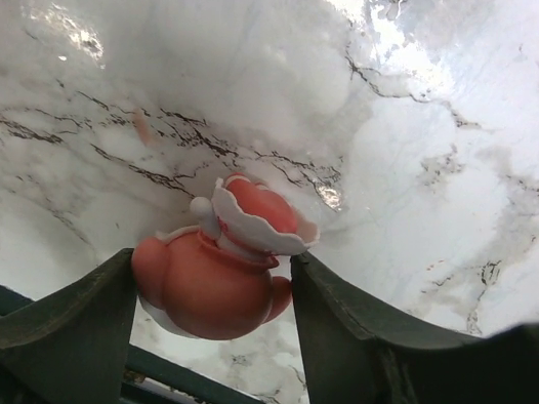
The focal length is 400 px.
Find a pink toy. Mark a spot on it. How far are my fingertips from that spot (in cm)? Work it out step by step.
Where the fingertips would meet: at (213, 258), depth ≈ 14.9 cm
Pink toy: at (208, 287), depth ≈ 12.1 cm
Forward = object depth - fingertip depth = 12.1 - 14.9 = -2.8 cm
Right of the fingertips ≈ 0.0 cm
Down from the fingertips ≈ 0.5 cm
Total distance = sqrt(forward^2 + right^2 + down^2) = sqrt((-2.8)^2 + 0.0^2 + 0.5^2) = 2.8 cm
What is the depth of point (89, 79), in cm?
12.4
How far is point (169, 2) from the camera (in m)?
0.114
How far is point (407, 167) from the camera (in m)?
0.144
